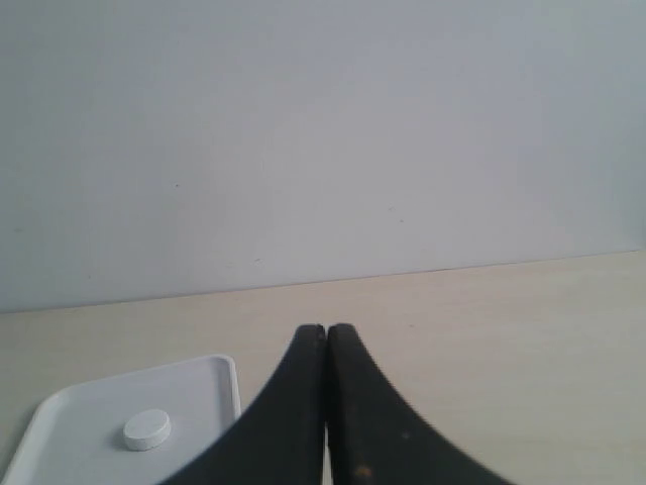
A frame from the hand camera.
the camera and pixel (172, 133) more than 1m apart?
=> No.
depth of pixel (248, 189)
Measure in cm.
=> Approximately 68.0cm.
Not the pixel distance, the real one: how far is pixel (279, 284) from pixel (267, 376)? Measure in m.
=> Approximately 0.222m.
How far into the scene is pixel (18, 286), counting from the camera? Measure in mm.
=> Approximately 726mm.
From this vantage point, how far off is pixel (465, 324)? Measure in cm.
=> Approximately 59.0cm.
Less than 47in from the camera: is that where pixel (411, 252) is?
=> Yes.
